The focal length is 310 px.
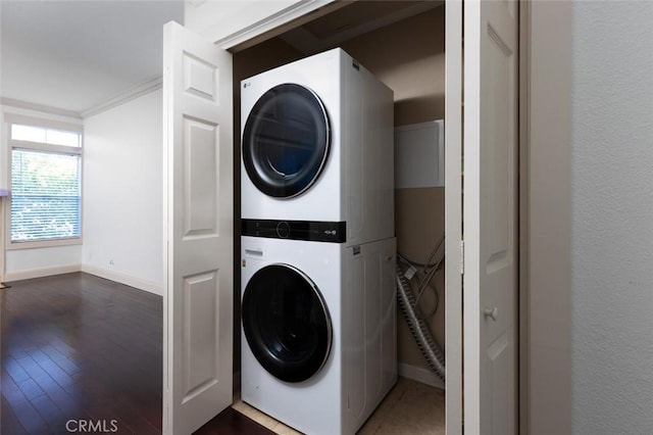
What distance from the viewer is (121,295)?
402cm

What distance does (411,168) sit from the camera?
2.11 meters

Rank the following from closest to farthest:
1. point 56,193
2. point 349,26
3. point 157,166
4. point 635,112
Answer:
point 635,112, point 349,26, point 157,166, point 56,193

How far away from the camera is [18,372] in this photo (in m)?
2.15

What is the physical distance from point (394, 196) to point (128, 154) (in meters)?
4.19

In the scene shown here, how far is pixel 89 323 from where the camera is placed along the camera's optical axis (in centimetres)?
308

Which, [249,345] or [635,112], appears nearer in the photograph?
[635,112]

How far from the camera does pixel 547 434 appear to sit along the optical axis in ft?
3.31

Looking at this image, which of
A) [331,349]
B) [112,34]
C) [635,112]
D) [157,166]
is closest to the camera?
[635,112]

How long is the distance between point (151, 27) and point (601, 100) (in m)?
3.17

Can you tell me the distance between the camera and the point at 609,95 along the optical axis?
0.89m

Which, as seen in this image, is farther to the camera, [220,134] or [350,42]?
[350,42]

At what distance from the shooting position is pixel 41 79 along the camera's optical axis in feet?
12.6

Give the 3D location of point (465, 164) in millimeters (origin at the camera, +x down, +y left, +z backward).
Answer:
(-111, -295, -660)

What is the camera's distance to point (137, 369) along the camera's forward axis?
2211 millimetres

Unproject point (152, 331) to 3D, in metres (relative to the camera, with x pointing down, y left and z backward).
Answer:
(1.06, 1.62, -2.89)

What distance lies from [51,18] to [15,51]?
1.04 m

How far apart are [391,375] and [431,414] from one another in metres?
0.29

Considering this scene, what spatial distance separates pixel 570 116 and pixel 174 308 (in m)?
1.73

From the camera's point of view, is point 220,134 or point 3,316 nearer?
point 220,134

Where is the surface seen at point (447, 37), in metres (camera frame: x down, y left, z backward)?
(-0.40, -0.27, -0.69)

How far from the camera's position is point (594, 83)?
91 centimetres

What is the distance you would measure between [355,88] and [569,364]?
1.37 meters
